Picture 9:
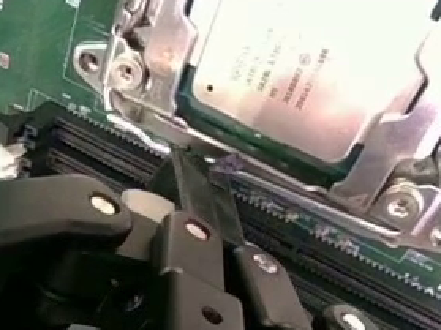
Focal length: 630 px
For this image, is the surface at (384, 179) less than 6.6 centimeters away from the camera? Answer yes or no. no
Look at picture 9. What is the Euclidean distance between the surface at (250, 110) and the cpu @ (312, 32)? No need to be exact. about 2 centimeters
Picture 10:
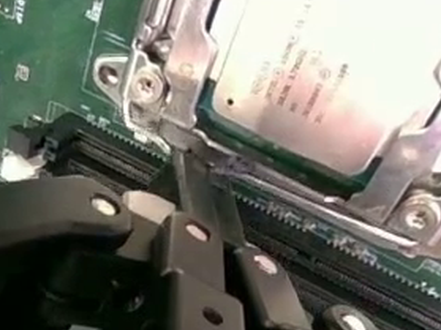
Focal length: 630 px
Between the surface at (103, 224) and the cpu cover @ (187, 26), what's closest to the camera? the surface at (103, 224)
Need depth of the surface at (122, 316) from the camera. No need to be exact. about 11 centimeters
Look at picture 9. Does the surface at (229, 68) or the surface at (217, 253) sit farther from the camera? the surface at (229, 68)
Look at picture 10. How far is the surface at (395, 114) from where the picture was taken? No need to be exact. about 13 centimeters
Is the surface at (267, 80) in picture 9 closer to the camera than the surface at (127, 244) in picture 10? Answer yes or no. no
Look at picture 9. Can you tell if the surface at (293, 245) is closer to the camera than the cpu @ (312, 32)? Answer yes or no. no
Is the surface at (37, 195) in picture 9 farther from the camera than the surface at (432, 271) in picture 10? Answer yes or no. no
